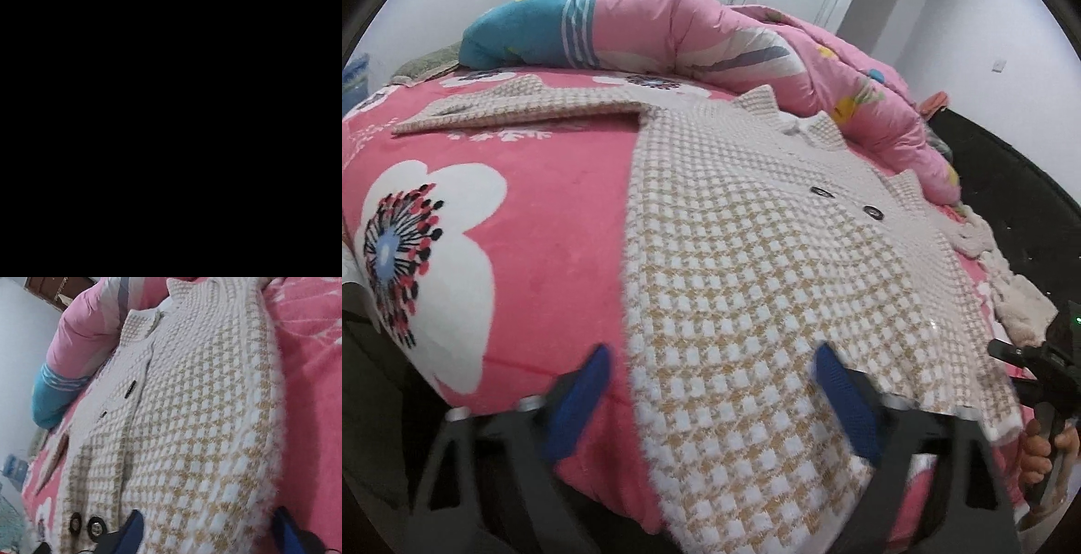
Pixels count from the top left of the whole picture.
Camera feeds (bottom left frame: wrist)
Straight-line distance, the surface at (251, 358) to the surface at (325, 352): 58mm.
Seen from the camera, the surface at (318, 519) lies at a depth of 80mm.
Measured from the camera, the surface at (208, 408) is 168mm away.
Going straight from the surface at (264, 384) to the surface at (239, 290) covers 170mm.
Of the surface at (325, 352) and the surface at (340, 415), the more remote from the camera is the surface at (325, 352).
